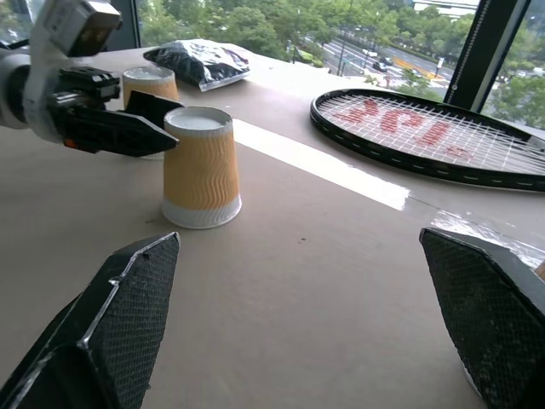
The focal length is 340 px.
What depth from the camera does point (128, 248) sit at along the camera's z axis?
8.0 cm

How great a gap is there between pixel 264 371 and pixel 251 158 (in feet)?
0.800

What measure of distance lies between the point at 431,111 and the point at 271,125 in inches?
10.47

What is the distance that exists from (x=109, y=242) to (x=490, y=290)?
252 millimetres

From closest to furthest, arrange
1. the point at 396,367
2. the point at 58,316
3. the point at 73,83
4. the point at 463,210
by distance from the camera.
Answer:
the point at 58,316
the point at 396,367
the point at 73,83
the point at 463,210

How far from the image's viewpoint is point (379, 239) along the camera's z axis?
0.922 feet

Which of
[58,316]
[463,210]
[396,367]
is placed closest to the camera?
[58,316]

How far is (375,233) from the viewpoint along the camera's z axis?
287mm

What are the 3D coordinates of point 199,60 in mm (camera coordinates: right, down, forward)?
(-114, -249, 569)

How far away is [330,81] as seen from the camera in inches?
26.77

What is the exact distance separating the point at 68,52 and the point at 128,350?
9.67 inches

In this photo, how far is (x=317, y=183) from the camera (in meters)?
0.348

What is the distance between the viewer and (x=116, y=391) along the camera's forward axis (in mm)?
63

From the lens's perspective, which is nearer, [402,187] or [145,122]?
[145,122]

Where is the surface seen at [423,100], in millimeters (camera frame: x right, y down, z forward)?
(260, -174, 550)

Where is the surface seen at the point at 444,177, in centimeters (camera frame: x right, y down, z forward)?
(19.4, -3.1, 36.1)

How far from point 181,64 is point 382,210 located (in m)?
0.462

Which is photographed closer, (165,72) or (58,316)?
(58,316)

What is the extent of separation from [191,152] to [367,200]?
17.8cm

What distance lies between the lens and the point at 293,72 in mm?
718

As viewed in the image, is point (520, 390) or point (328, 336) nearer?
point (520, 390)

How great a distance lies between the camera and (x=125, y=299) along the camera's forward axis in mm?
68

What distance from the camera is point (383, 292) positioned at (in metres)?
0.235
